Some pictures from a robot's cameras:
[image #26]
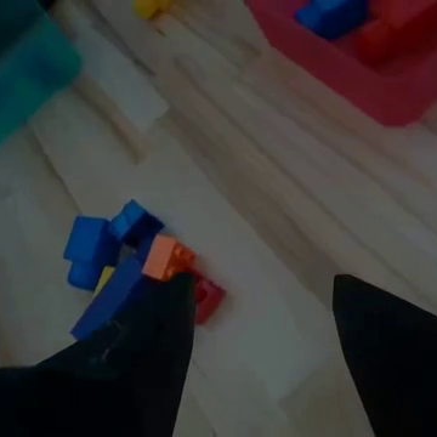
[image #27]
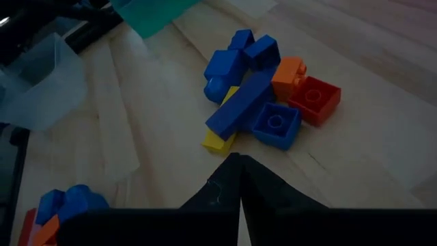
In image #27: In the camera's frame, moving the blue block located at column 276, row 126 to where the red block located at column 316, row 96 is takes 4cm right, 3cm up and 1cm forward.
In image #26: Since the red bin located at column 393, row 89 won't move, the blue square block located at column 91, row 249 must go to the right in the image to meet it.
